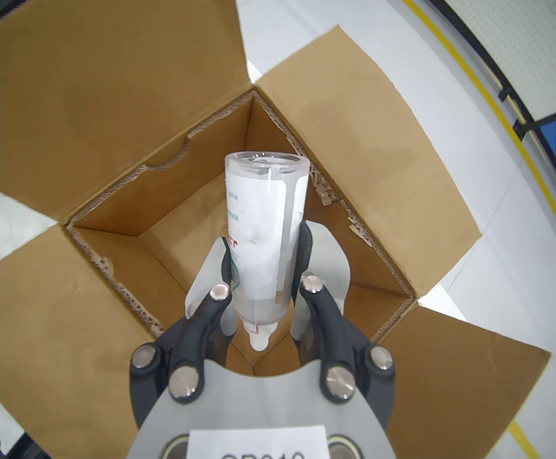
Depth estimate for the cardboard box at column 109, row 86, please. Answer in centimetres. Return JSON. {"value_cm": 12.4}
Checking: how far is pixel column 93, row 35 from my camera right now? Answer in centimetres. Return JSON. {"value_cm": 10.0}
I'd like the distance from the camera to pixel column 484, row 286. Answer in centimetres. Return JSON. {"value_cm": 129.3}
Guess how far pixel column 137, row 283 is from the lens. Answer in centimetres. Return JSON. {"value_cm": 21.8}
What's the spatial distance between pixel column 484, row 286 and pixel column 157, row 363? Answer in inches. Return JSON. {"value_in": 76.1}
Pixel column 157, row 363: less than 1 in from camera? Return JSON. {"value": false}
